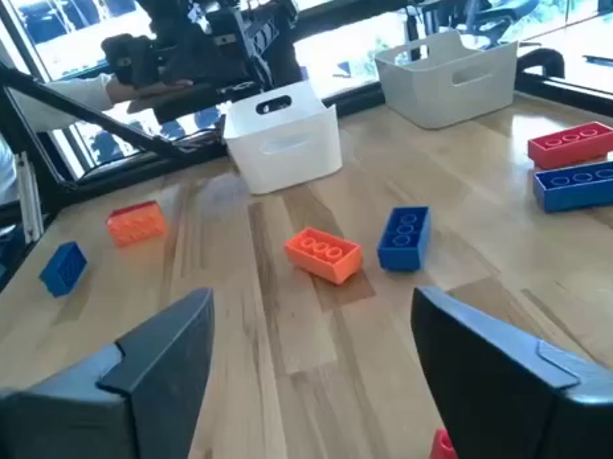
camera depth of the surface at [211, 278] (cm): 41
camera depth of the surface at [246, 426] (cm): 26
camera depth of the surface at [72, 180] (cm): 72
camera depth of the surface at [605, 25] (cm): 342
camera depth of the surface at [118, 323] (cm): 38
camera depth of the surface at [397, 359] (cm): 28
